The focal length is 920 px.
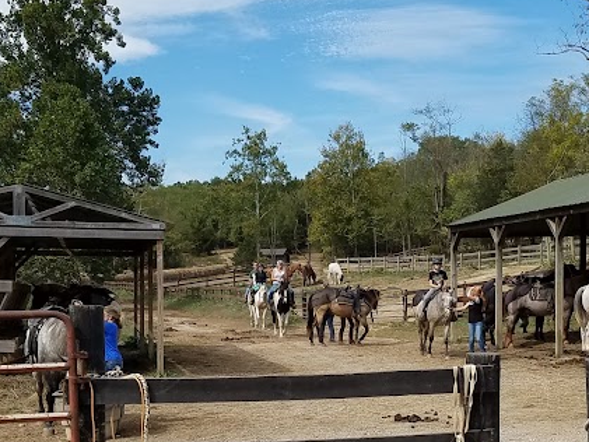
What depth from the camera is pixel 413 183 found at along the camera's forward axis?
7212cm

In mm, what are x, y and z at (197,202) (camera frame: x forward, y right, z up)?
(80014, -8162, 1498)

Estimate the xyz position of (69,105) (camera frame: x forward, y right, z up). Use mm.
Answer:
(34448, -8088, 4096)

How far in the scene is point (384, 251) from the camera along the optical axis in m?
63.1

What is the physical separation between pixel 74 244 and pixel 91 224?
3.76m

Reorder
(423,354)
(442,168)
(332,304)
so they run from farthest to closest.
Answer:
1. (442,168)
2. (332,304)
3. (423,354)

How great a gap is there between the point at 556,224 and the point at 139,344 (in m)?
9.23

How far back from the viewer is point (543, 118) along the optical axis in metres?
66.7

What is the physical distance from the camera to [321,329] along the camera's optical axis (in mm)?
23470

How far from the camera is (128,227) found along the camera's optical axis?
15.9 metres

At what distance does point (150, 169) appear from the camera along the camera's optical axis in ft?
144

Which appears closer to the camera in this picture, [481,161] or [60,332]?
[60,332]

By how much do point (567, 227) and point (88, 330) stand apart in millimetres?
18709

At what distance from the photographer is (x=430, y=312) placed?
19.1 meters

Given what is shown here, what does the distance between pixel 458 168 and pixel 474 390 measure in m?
69.0

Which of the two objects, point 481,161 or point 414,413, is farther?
point 481,161

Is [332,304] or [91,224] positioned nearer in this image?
[91,224]

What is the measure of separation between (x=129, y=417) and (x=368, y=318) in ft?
44.5

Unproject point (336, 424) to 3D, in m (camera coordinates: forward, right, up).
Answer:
(10.94, 0.51, -2.45)

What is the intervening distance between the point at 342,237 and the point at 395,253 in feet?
12.1

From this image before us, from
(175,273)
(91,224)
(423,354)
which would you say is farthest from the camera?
(175,273)

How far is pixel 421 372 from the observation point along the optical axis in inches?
204

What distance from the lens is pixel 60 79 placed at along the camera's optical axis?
134 ft
